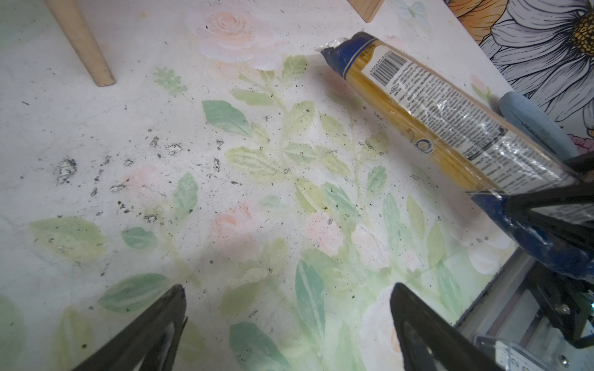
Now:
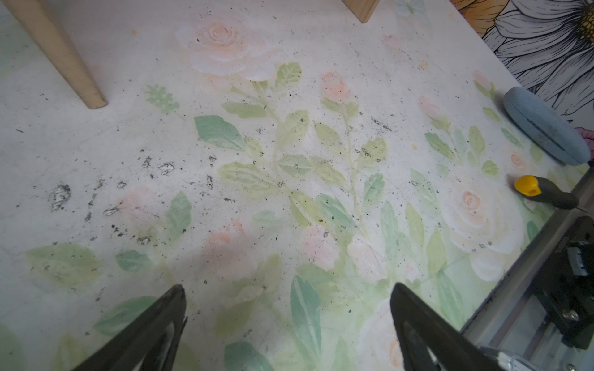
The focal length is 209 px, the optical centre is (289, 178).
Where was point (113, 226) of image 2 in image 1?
[119, 203]
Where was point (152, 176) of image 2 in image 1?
[159, 156]
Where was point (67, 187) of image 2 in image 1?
[73, 162]
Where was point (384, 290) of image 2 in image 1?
[386, 278]
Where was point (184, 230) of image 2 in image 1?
[190, 210]
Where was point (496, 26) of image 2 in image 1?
[492, 34]
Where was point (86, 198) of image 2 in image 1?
[93, 173]
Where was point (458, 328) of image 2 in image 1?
[457, 318]
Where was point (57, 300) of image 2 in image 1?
[61, 272]
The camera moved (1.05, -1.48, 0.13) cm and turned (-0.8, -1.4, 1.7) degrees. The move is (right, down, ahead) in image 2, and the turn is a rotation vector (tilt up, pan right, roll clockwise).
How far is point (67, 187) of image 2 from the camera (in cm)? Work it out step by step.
Same point in image 1: (73, 162)
Lens distortion: small
Corrected for the turn = (73, 162) rotated by (0.8, 1.4, -1.7) degrees = (83, 166)
Disparity in y = 166 - 187 = -21 px
Pixels from centre = 166 - 178 = -12 px
Depth = (focal length * move down - pixels from centre * move ahead) / disparity = (209 * (-1.48) - (-12) * 0.13) / (-21) = (-309.32 - (-1.56)) / (-21) = -307.76 / (-21) = 14.7 cm
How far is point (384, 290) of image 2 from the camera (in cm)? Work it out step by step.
Same point in image 1: (386, 278)
Lens distortion: small, but non-square pixels can throw off triangulation
Depth by eye: about 19.4 cm
